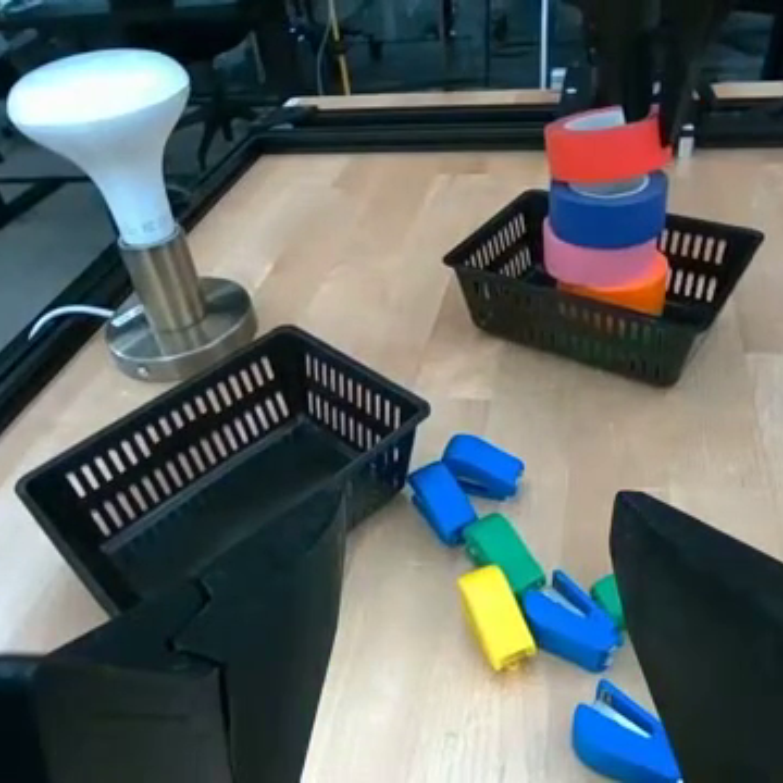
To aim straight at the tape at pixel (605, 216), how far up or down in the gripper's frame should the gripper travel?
Move 2.1 centimetres up.
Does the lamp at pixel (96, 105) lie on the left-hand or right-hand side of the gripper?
I'm going with left.
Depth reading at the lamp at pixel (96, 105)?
The depth is 36.1 centimetres.
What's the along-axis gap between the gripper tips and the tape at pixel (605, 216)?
The tape at pixel (605, 216) is 27.7 centimetres ahead.
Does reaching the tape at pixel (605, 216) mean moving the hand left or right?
That's right.
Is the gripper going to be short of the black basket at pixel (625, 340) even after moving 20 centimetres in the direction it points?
yes
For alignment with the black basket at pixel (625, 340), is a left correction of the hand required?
no
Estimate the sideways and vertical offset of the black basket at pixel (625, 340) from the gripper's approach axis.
Go 10.6 centimetres right and 4.5 centimetres down.
